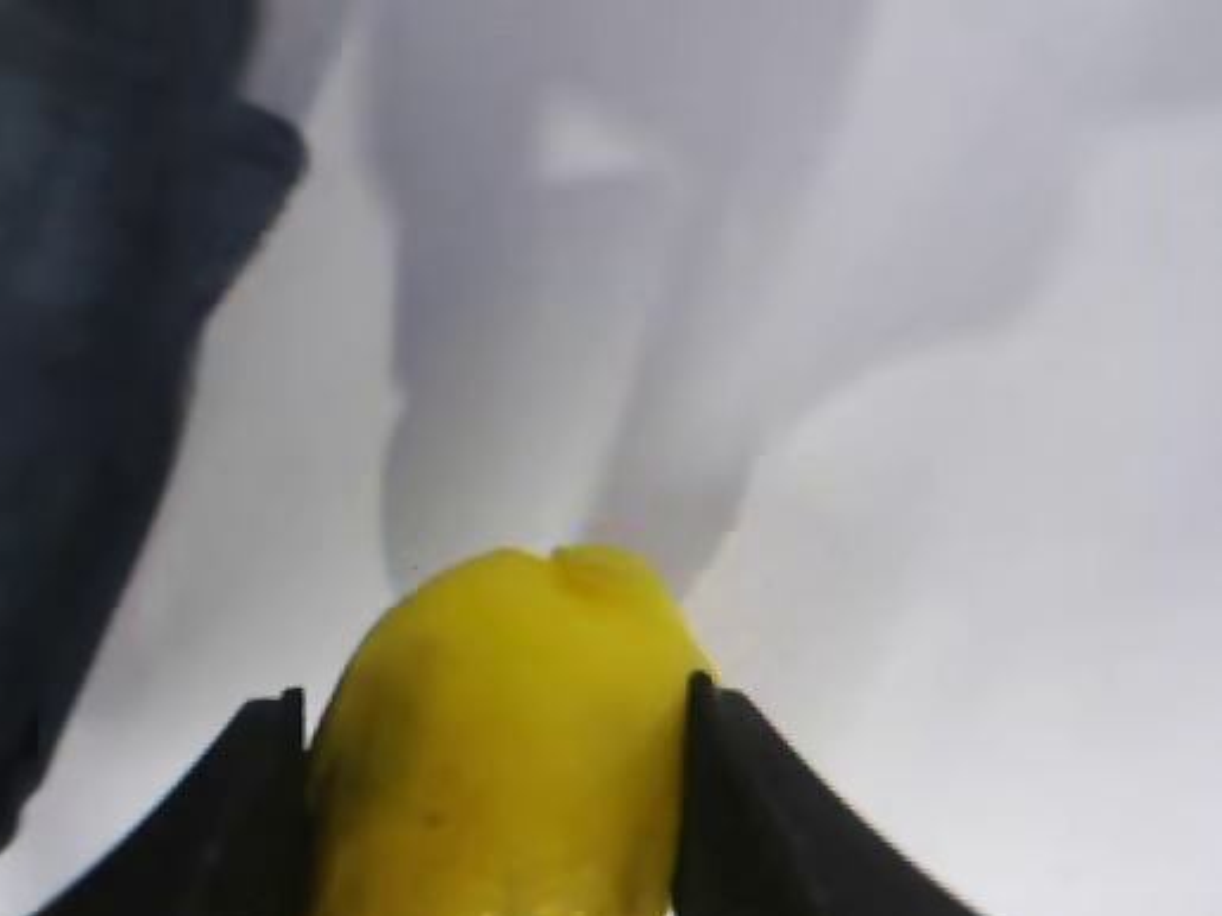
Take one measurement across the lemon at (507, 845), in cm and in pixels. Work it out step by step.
Actual size ≈ 3.5 cm
Endpoints: (319, 818), (673, 870)
Size in the image = √((673 - 319)² + (870 - 818)²) = 358 px
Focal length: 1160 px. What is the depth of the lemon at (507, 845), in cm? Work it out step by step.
Distance from the camera = focal length · actual size / size in the image = 1160 · 3.5 / 358 = 11.3 cm
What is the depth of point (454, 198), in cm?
17.2
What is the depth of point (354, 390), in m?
0.18
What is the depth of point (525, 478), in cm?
17.9
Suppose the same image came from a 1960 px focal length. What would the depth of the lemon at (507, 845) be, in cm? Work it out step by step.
Distance from the camera = focal length · actual size / size in the image = 1960 · 3.5 / 358 = 19.2 cm
